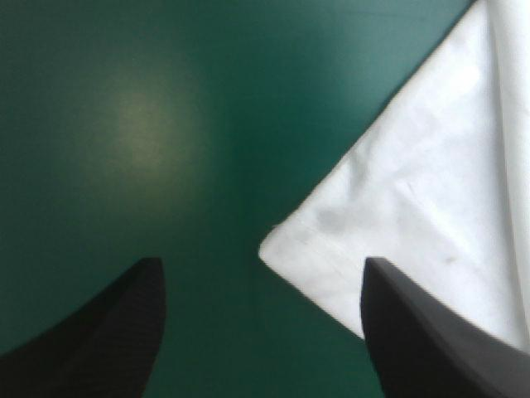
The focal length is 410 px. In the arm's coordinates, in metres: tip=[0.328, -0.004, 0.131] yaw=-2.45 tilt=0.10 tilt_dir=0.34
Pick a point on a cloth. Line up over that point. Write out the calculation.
Cloth: pixel (416, 198)
Spot straight below the gripper: (276, 217)
Gap right in the picture ~ 0.055 m
Gap up in the picture ~ 0.008 m
Picture right, in the arm's axes = (cos(yaw), sin(yaw)) = (cos(-2.45), sin(-2.45)) = (-0.770, -0.638)
Picture up, in the arm's axes = (-sin(yaw), cos(yaw)) = (0.638, -0.770)
Move = gap right * picture right + gap up * picture up = 0.055 * (-0.770, -0.638) + 0.008 * (0.638, -0.770) = (-0.037, -0.041) m
Goal = tip + move = (0.328, -0.004) + (-0.037, -0.041) = (0.291, -0.045) m
Distance to move = sqrt((-0.037)**2 + (-0.041)**2) = 0.055 m
Lined up already (within 0.02 m)? 0.055 >= 0.02, so no
